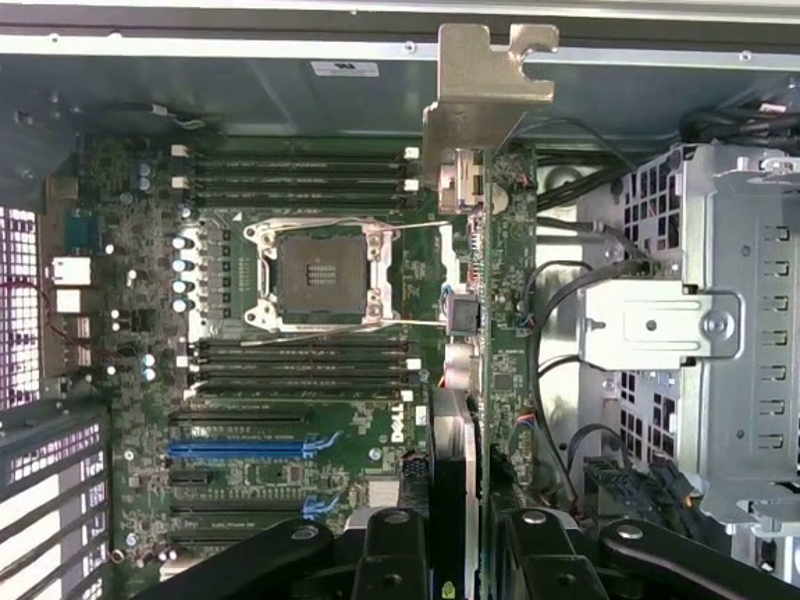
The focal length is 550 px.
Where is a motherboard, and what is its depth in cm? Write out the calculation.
Location: (277, 298)
Endpoints: (67, 367), (522, 358)
Span in the image = sqrt((522 - 67)**2 + (367 - 358)**2) = 455 px
Actual span ~ 29.6 cm
Distance = focal length * actual span / span in the image = 550 * 29.6 / 455 = 35.8 cm
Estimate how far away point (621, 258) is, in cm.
38.1
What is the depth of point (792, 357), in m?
0.298
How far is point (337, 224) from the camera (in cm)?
36.3
